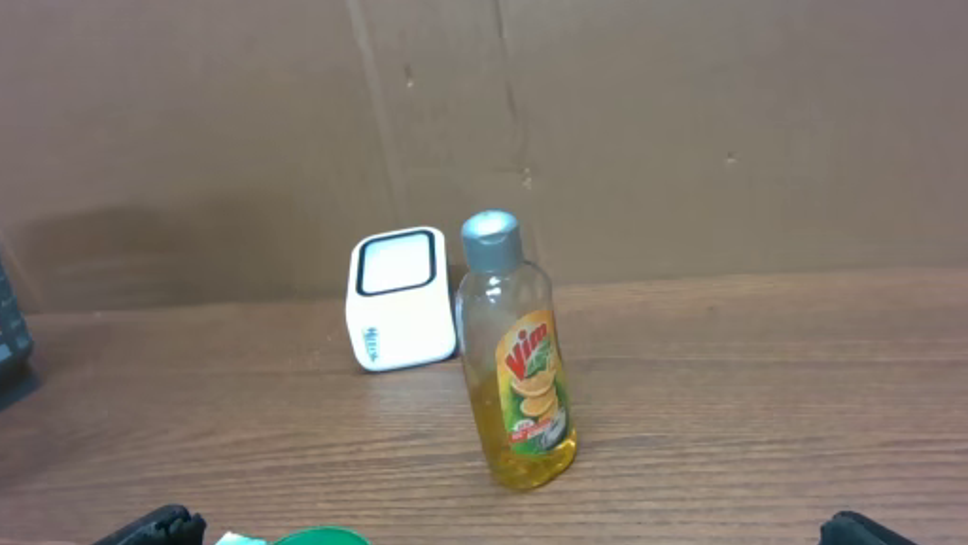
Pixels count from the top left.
### How long is the yellow bottle @ x=503, y=299 in actual size?
[A] 42 mm
[B] 165 mm
[C] 327 mm
[D] 83 mm
[B]

### Would you mind estimating how wide the yellow bottle @ x=503, y=299 is?
[A] 35 mm
[B] 55 mm
[C] 87 mm
[D] 137 mm
[B]

### How far off is the yellow bottle @ x=503, y=299 from whoever took this picture?
[A] 175 mm
[B] 330 mm
[C] 1171 mm
[D] 622 mm
[B]

